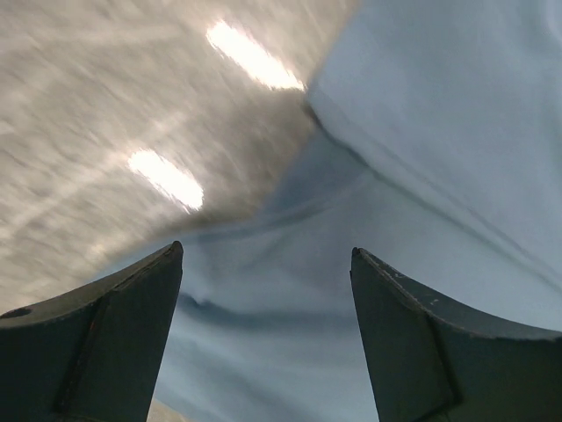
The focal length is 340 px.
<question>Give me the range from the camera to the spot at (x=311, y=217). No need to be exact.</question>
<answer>Estimated at 8 in.</answer>
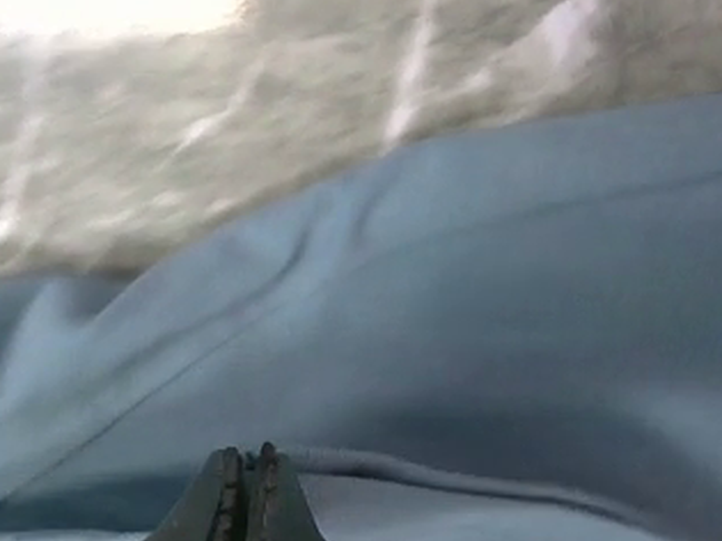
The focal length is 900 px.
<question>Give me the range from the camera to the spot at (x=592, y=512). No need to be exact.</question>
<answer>Estimated at 8 in.</answer>
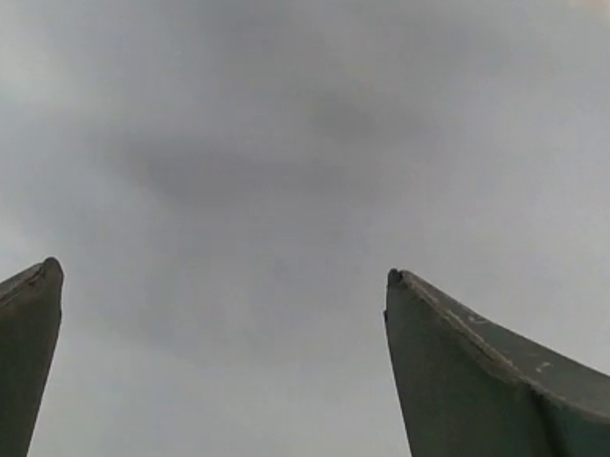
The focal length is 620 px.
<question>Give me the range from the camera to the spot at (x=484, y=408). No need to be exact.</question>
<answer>Estimated at 4 in.</answer>
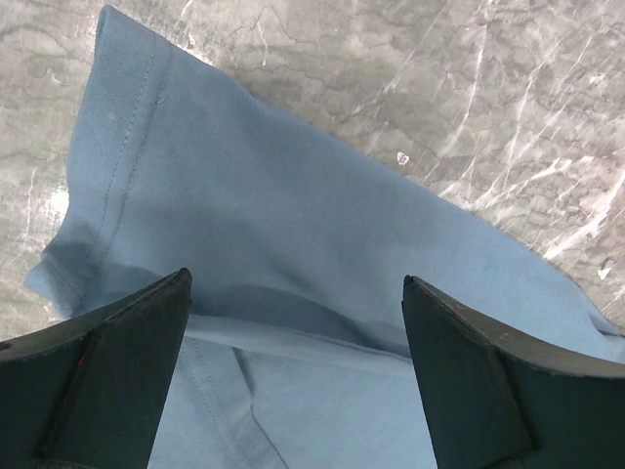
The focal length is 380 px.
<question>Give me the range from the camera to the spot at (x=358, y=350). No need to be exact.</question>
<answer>Estimated at 9 in.</answer>
